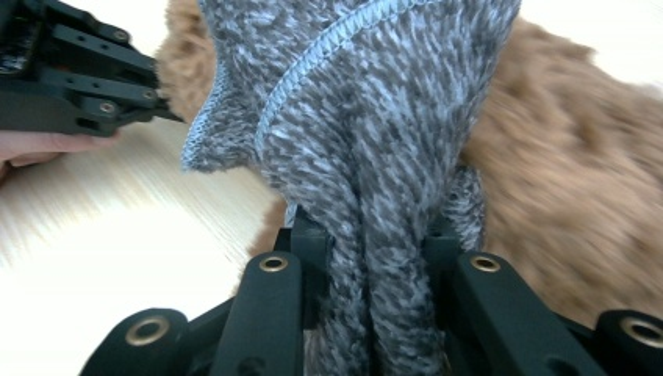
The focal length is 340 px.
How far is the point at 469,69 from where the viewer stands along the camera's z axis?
0.241ft

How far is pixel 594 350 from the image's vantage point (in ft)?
0.20

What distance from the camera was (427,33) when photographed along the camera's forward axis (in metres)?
0.07

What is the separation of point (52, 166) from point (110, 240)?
73mm

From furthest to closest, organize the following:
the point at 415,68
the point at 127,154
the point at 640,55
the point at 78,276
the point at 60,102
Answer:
1. the point at 640,55
2. the point at 127,154
3. the point at 78,276
4. the point at 60,102
5. the point at 415,68

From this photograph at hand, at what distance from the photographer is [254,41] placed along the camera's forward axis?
0.08 m

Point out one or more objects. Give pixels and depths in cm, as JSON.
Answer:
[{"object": "grey knit", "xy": [376, 157], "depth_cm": 7.4}]

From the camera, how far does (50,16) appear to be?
159 millimetres

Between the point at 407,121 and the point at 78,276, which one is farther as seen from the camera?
the point at 78,276

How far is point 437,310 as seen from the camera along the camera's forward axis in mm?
78

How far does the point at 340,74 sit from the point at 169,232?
171 mm

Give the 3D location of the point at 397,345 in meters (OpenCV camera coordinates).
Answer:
(0.015, 0.035, 0.075)

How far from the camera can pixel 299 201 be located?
0.271ft

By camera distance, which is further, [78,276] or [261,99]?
[78,276]

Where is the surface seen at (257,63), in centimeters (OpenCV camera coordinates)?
(-1.8, -3.0, 8.1)

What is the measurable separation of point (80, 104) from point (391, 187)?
0.15m

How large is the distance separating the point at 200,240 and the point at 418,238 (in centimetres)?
16.0

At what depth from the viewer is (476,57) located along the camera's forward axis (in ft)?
0.24
